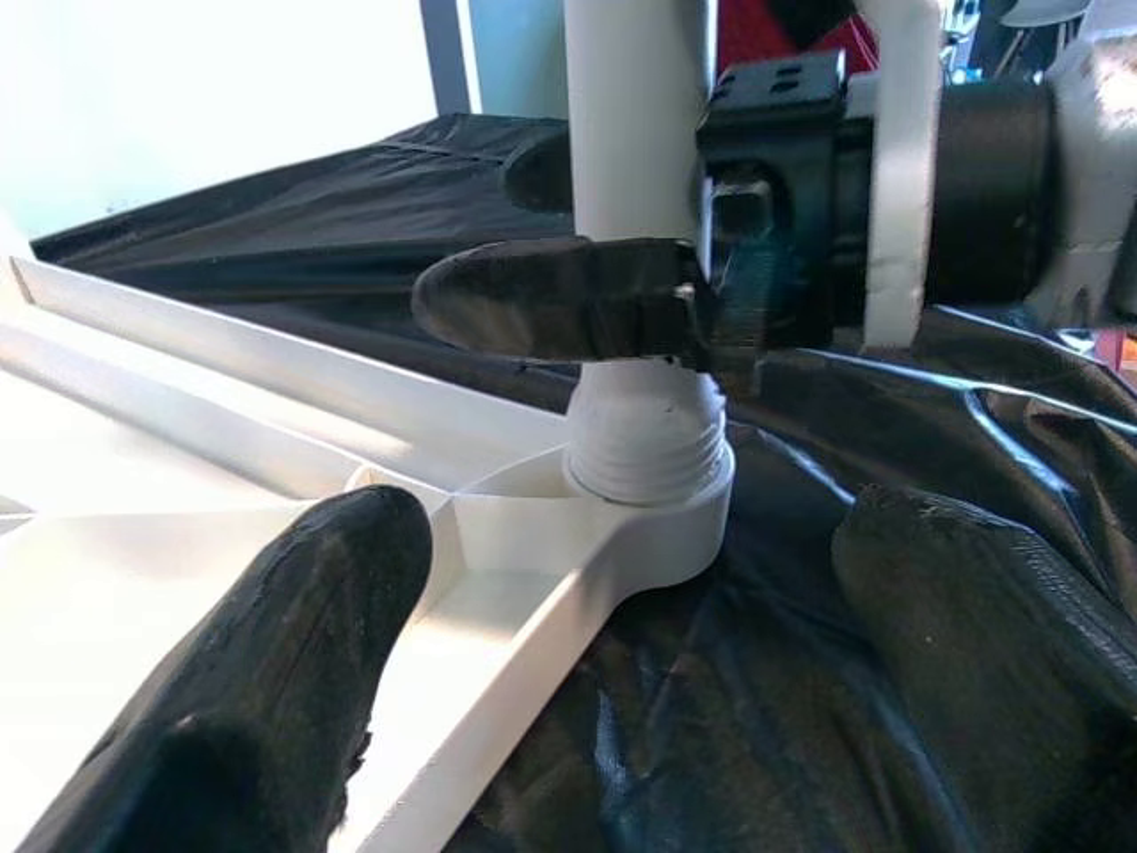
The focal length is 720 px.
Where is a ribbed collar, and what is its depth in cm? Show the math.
Position in the image: (649, 455)
Edge pixels: (568, 437), (724, 430)
Size in the image = √((724 − 568)² + (437 − 430)²) = 156 px
Physical size ≈ 4.7 cm
Depth = focal length × physical size ÷ size in the image = 720 × 4.7 ÷ 156 = 21.7 cm
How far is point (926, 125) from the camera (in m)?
0.128
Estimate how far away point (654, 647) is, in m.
0.202
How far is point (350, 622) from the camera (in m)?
0.075
